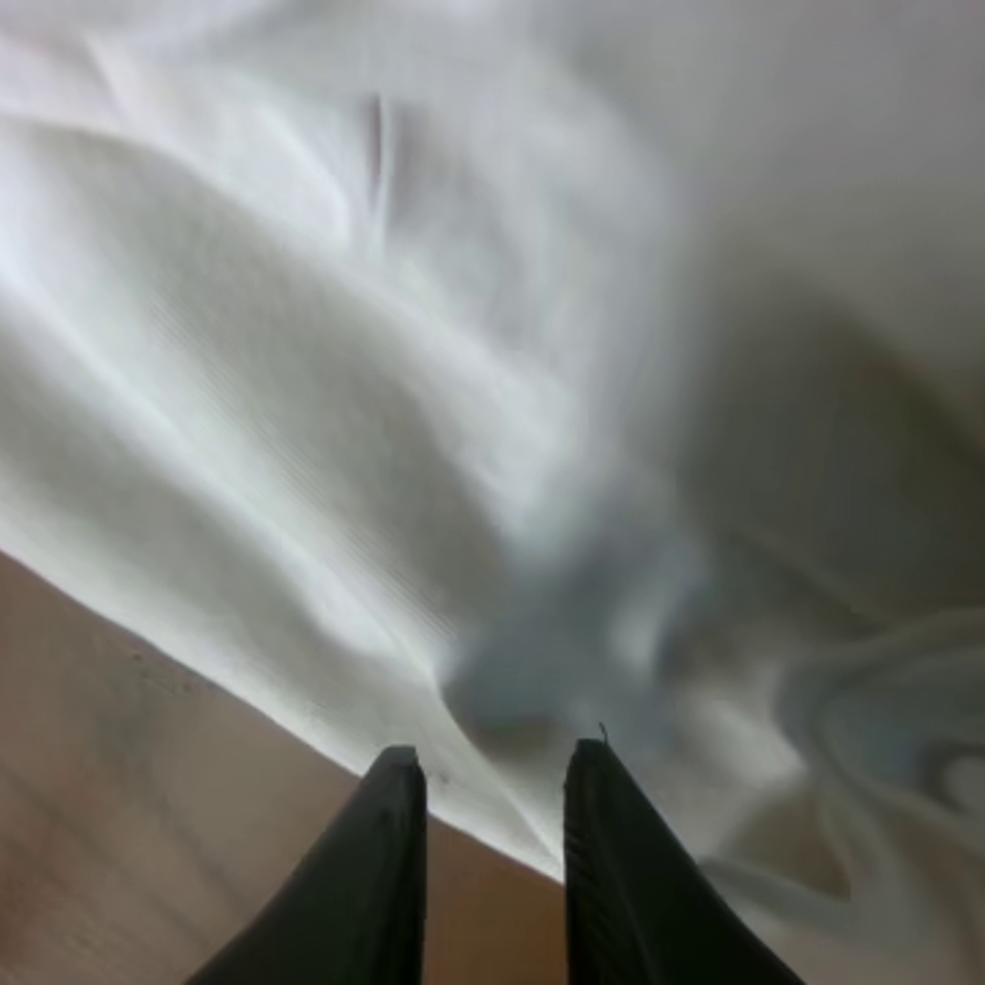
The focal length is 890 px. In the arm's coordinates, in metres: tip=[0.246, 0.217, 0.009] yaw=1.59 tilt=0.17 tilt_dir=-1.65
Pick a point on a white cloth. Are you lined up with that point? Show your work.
White cloth: at (710, 373)
Spot straight below the gripper: (510, 734)
Gap right in the image ≈ 0.019 m
Gap up in the image ≈ 0.047 m
Image right, in the arm's axes = (cos(yaw), sin(yaw)) = (cos(1.59), sin(1.59)) = (-0.019, 1.000)
Image up, in the arm's axes = (-sin(yaw), cos(yaw)) = (-1.000, -0.019)
Move = gap right * image right + gap up * image up = 0.019 * (-0.019, 1.000) + 0.047 * (-1.000, -0.019) = (-0.047, 0.018) m
New position = tip + move = (0.246, 0.217) + (-0.047, 0.018) = (0.199, 0.235) m
Distance to move = sqrt((-0.047)^2 + 0.018^2) = 0.050 m
Lined up (within 0.02 m)? 0.050 >= 0.02, so no
